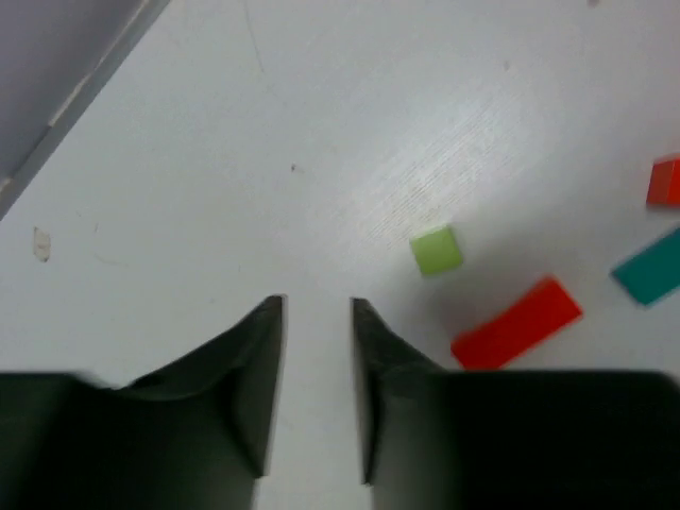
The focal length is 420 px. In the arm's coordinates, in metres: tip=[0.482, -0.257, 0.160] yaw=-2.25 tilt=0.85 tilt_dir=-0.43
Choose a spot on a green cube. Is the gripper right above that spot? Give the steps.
Green cube: at (438, 254)
Where the gripper would land: (384, 268)
Offset right in the image: about 0.037 m
Offset up in the image: about 0.012 m
Image right, in the arm's axes = (cos(yaw), sin(yaw)) = (cos(-2.25), sin(-2.25)) = (-0.628, -0.778)
Image up, in the arm's axes = (-sin(yaw), cos(yaw)) = (0.778, -0.628)
Move = offset right * image right + offset up * image up = 0.037 * (-0.628, -0.778) + 0.012 * (0.778, -0.628) = (-0.014, -0.036) m
New position = tip + move = (0.482, -0.257) + (-0.014, -0.036) = (0.468, -0.293) m
Length of the move = sqrt((-0.014)^2 + (-0.036)^2) = 0.039 m
Lined up (within 0.02 m)? 0.039 >= 0.02, so no
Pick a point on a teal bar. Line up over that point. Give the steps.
Teal bar: at (650, 275)
Where the gripper would land: (384, 268)
Offset right in the image: about 0.154 m
Offset up in the image: about 0.001 m
Image right, in the arm's axes = (cos(yaw), sin(yaw)) = (cos(-2.25), sin(-2.25)) = (-0.628, -0.778)
Image up, in the arm's axes = (-sin(yaw), cos(yaw)) = (0.778, -0.628)
Move = offset right * image right + offset up * image up = 0.154 * (-0.628, -0.778) + 0.001 * (0.778, -0.628) = (-0.096, -0.120) m
New position = tip + move = (0.482, -0.257) + (-0.096, -0.120) = (0.386, -0.377) m
Length of the move = sqrt((-0.096)^2 + (-0.120)^2) = 0.154 m
Lined up already (within 0.02 m)? 0.154 >= 0.02, so no
